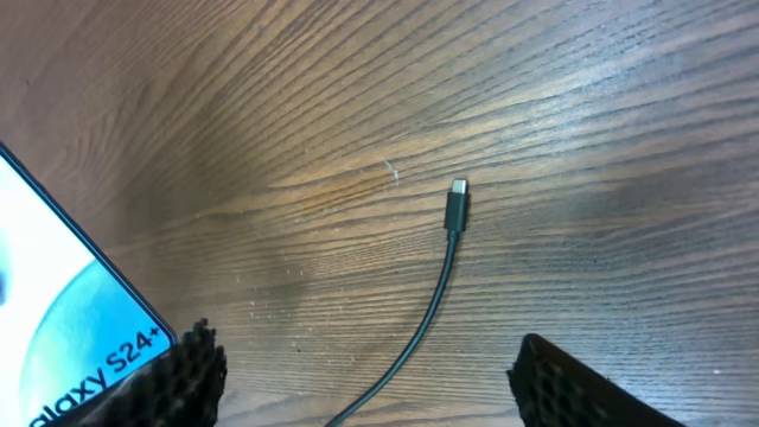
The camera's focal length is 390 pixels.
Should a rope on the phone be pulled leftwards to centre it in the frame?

no

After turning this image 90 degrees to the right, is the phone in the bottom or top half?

top

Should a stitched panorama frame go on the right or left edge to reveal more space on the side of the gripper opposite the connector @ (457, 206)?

left

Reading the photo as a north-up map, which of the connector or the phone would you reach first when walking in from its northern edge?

the connector

